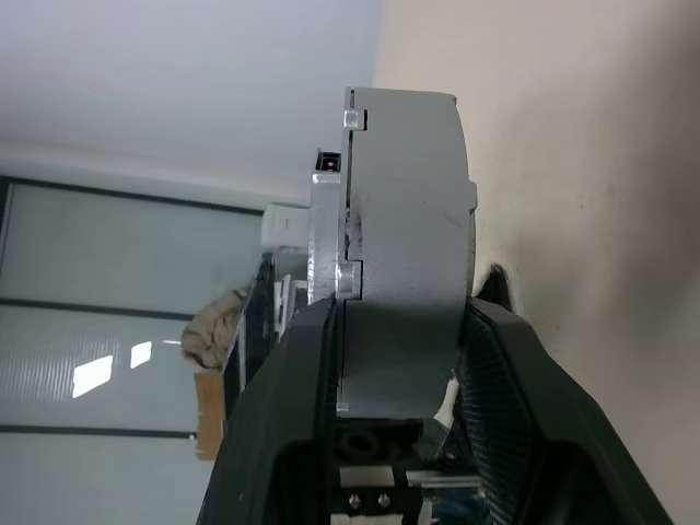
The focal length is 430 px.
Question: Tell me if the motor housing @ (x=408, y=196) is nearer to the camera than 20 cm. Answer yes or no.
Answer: Yes.

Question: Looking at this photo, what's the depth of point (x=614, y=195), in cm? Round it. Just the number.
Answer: 17

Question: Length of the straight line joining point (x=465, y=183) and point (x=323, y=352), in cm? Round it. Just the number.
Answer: 5

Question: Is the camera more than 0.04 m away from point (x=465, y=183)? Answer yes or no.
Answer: Yes.

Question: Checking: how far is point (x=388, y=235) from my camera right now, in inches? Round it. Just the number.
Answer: 3

